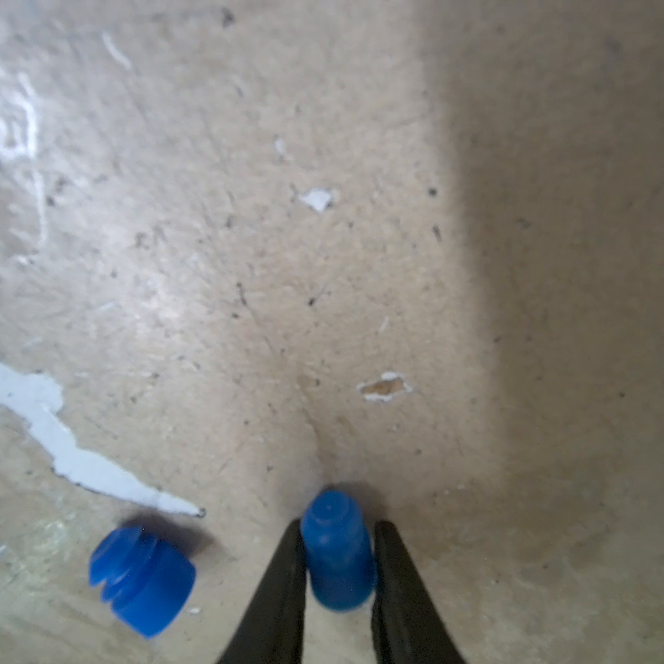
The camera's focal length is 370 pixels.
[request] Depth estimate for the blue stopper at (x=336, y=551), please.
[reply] 0.08 m.
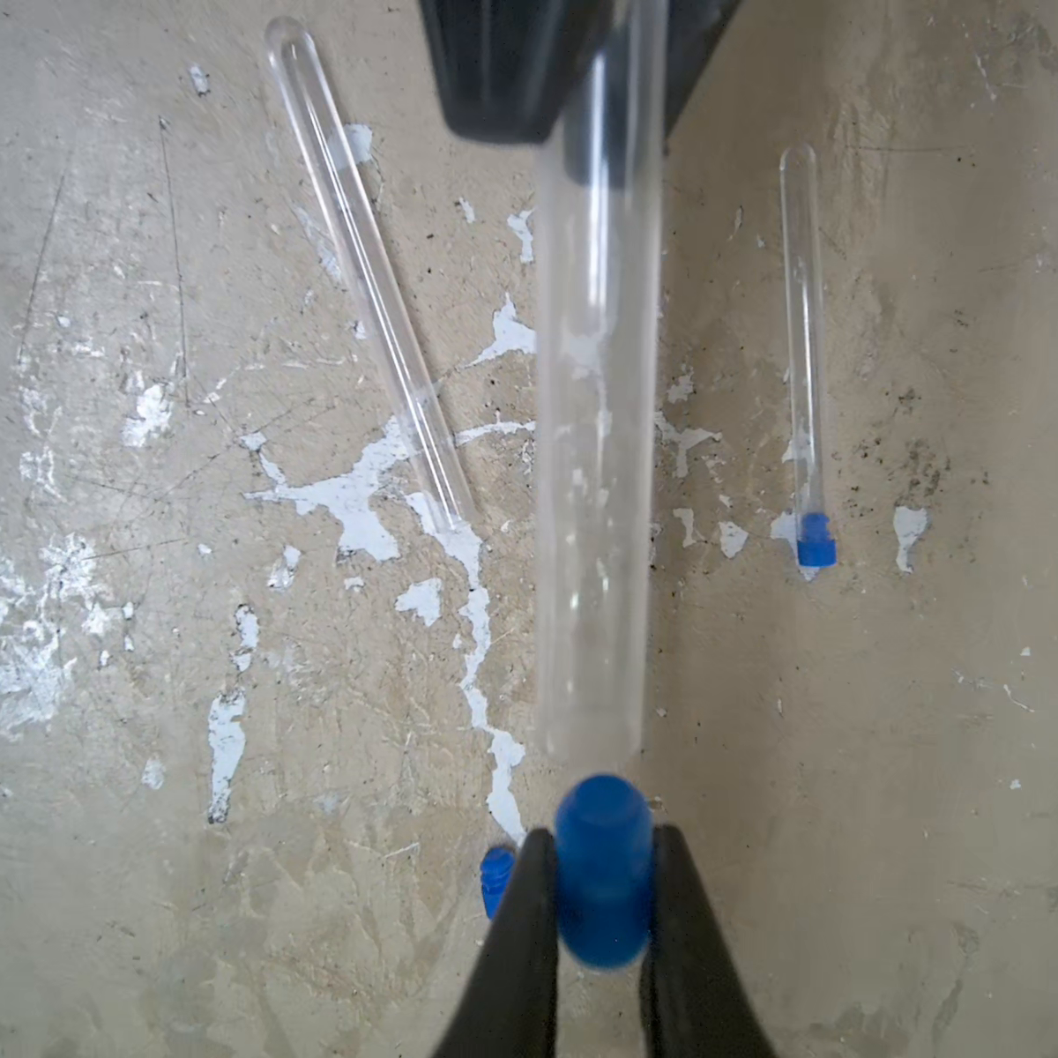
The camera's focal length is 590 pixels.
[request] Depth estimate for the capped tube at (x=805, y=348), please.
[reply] 0.25 m.
